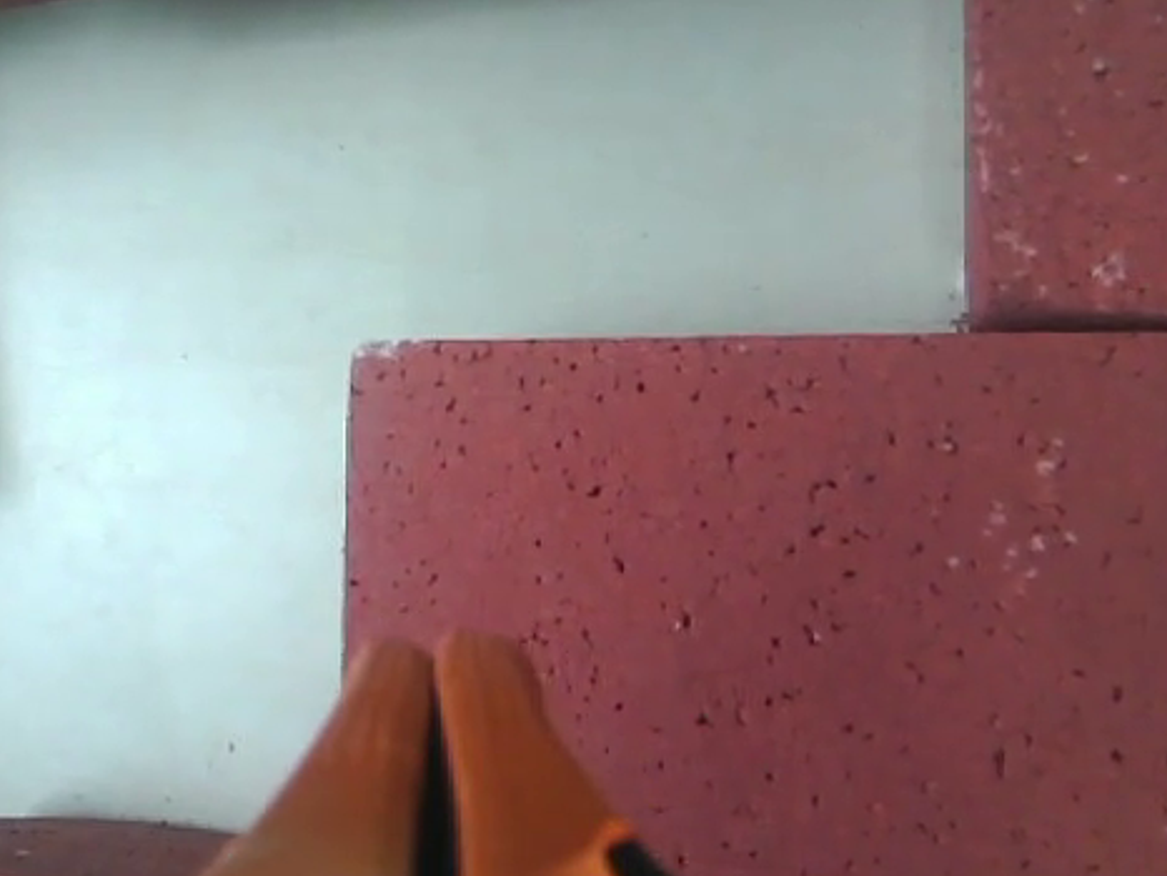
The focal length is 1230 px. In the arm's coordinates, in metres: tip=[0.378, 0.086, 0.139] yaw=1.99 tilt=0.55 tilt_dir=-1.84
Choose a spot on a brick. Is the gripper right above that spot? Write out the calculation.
Brick: at (800, 631)
Spot straight below the gripper: (691, 572)
Gap right in the image ≈ 0.019 m
Gap up in the image ≈ -0.009 m
Image right, in the arm's axes = (cos(yaw), sin(yaw)) = (cos(1.99), sin(1.99)) = (-0.407, 0.913)
Image up, in the arm's axes = (-sin(yaw), cos(yaw)) = (-0.913, -0.407)
Move = gap right × image right + gap up × image up = 0.019 × (-0.407, 0.913) + (-0.009) × (-0.913, -0.407) = (0.000, 0.021) m
Goal = tip + move = (0.378, 0.086) + (0.000, 0.021) = (0.378, 0.107) m
Distance to move = √(0.000² + 0.021²) = 0.021 m
Lined up (within 0.02 m)? 0.021 ≥ 0.02, so no
